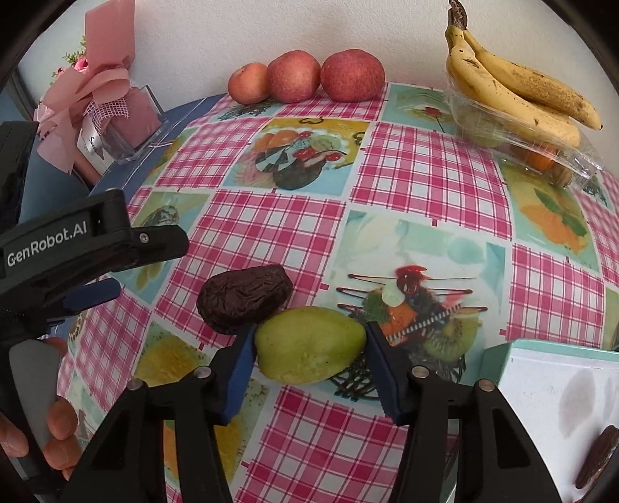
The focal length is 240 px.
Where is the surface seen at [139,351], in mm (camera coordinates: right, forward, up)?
(-133, 143, -68)

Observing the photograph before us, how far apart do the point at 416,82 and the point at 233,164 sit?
26.5 centimetres

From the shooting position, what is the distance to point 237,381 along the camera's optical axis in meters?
0.077

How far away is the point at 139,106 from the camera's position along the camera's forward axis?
26.1 centimetres

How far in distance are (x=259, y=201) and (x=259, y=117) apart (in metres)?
0.146

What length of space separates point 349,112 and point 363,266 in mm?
186

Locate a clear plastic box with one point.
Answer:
(549, 154)

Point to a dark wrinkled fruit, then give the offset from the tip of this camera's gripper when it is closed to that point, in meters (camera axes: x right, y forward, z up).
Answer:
(244, 301), offset (-0.034, -0.012, 0.018)

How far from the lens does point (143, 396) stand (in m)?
0.055

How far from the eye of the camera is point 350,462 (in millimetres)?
90

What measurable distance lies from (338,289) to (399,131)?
0.160 m

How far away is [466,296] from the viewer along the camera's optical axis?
0.372ft

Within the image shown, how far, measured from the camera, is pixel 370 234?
14.2 cm

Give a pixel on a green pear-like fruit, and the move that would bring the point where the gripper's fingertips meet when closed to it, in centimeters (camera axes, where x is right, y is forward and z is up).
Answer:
[305,337], offset (-0.2, -3.5, 0.7)

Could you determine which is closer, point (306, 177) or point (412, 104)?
point (306, 177)

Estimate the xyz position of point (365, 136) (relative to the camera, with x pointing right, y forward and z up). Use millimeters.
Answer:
(50, 183, 114)

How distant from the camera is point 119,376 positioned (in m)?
0.137

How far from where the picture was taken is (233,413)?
0.065 meters

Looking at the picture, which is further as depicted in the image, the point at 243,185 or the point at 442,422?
the point at 243,185

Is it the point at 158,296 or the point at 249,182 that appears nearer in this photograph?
the point at 158,296
